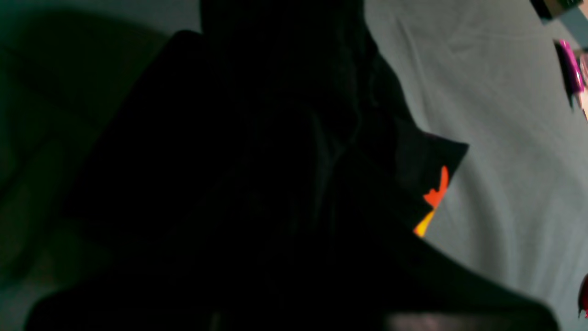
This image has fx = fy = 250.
Prompt: 32 cm — is the point at <26, 14> closer than that to the camera?
Options: Yes | No
Response: Yes

Prompt: What is the Euclidean distance between the point at <26, 14> and the point at <5, 137>?
Options: 2.5 cm | 4.5 cm | 15.1 cm | 8.3 cm
Response: 8.3 cm

Prompt: How far is the point at <500, 33> from me, looking through this camera?
Options: 79.9 cm | 26.1 cm | 55.0 cm | 37.9 cm
Response: 26.1 cm

Prompt: does the point at <5, 137> exceed 40 cm in distance from the camera
Options: No | Yes
Response: No

Prompt: farther from camera: the point at <519, 15> or the point at <98, 91>?
Options: the point at <519, 15> | the point at <98, 91>
Response: the point at <519, 15>

Prompt: the depth at the point at <180, 27>?
Options: 6.4 cm | 31.2 cm | 18.4 cm | 10.9 cm
Response: 18.4 cm

Prompt: What's the distance from my viewpoint to the point at <509, 227>?
Options: 24.7 cm | 6.2 cm | 3.1 cm | 12.3 cm
Response: 24.7 cm

